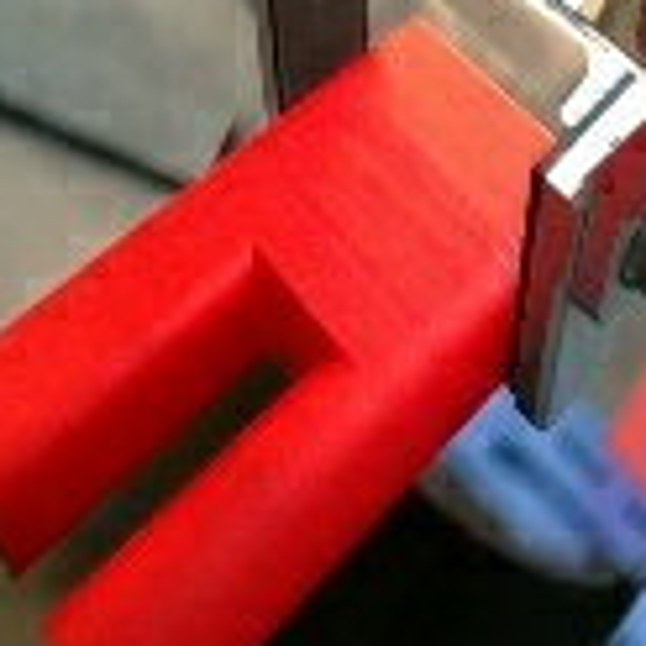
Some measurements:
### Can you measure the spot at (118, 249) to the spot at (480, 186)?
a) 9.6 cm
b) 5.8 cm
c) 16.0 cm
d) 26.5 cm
b

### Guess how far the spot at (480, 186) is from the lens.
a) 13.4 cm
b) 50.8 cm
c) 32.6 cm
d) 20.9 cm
a

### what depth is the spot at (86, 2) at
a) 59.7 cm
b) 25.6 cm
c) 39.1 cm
c

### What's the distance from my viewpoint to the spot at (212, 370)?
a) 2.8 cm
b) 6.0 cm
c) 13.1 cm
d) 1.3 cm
c

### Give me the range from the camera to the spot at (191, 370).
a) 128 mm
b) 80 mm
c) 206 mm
a

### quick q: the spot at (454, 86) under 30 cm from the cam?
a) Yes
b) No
a

